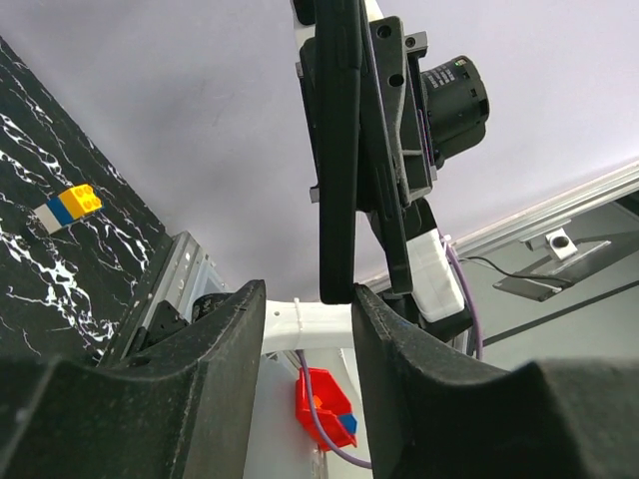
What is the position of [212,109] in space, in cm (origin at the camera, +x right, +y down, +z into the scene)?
(-15.7, -21.0, 61.3)

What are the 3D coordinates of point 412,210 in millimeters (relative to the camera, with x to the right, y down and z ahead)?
(88, -29, 342)

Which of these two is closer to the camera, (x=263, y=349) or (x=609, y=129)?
(x=263, y=349)

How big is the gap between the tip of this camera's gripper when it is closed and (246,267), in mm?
672

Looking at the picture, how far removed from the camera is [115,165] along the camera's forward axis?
2.089 feet

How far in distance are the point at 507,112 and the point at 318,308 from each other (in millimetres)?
464

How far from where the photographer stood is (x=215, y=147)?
2.129 ft

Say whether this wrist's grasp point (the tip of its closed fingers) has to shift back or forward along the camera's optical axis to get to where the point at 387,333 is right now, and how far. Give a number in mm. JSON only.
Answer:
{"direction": "back", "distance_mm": 56}

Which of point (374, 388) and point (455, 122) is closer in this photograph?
point (374, 388)

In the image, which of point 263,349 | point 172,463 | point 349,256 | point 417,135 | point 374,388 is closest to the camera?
point 172,463

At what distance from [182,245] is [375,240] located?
0.38 meters

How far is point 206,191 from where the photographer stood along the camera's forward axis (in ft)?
2.29

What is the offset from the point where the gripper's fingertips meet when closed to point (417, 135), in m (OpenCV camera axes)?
(0.063, -0.080, 0.077)

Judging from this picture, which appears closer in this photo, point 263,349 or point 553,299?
point 263,349

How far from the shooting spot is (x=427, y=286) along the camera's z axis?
0.46 m

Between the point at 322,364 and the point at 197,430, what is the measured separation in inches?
41.09

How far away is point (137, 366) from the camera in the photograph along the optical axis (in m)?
0.07

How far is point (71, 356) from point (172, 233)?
35.3cm

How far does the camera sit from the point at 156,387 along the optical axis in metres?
0.05

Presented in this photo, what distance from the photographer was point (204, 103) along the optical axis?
0.61 metres

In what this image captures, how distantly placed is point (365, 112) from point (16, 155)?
1.611 ft

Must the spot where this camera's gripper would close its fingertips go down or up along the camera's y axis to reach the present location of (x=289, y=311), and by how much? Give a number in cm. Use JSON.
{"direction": "down", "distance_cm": 7.0}

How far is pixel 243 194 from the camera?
70.5 cm

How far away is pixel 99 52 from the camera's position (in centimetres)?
56.1

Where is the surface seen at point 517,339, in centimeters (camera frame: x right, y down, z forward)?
(147.7, 69.7, 278.6)

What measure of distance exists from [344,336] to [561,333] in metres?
2.79

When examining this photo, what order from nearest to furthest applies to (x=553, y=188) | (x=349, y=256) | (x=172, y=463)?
(x=172, y=463)
(x=349, y=256)
(x=553, y=188)
